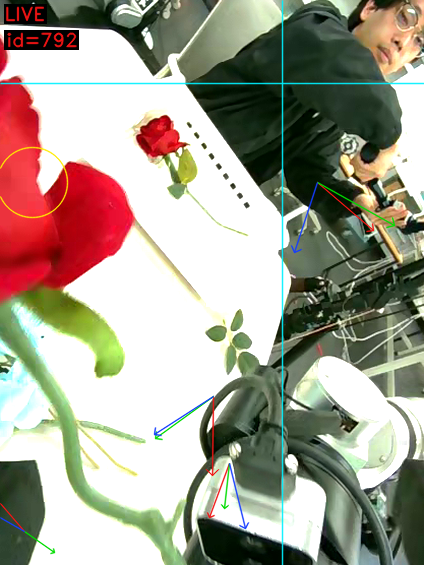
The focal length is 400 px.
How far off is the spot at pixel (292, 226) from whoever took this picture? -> 339.5 centimeters
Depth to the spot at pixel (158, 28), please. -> 284.3 centimeters
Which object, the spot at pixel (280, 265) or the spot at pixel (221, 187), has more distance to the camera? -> the spot at pixel (280, 265)
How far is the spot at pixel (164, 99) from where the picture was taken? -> 71.8 centimeters
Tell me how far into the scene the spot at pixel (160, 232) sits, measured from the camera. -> 64.0 centimeters
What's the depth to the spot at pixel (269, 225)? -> 84.8 centimeters
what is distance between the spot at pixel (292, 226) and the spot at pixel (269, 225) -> 263.3 centimeters
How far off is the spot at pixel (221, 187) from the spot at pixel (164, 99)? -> 20.7 centimeters
